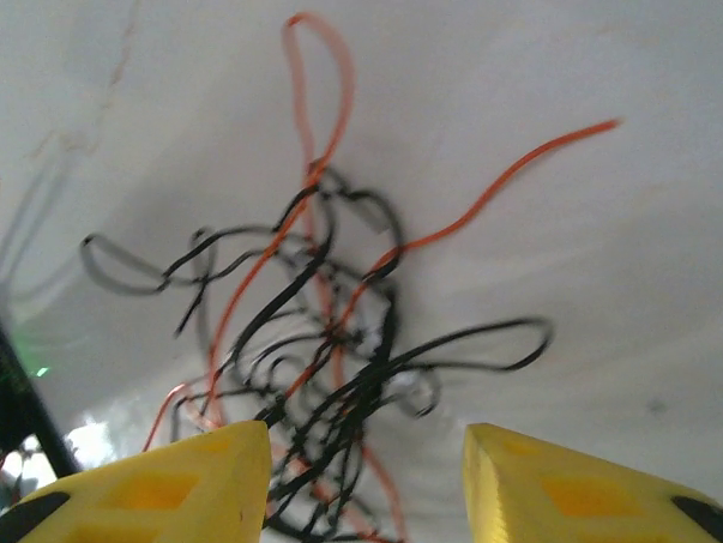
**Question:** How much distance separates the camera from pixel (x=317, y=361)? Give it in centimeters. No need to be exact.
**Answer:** Maybe 17cm.

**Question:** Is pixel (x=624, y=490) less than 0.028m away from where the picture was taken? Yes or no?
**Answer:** No

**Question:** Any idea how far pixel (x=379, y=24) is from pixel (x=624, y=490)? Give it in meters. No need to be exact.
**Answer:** About 0.14m, straight-line.

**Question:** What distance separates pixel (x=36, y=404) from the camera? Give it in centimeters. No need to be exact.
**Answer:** Around 29cm.

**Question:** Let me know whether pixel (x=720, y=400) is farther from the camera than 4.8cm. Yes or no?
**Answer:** Yes

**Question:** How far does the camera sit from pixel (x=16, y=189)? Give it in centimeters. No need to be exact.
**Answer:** Pixel (x=16, y=189) sits about 29cm away.

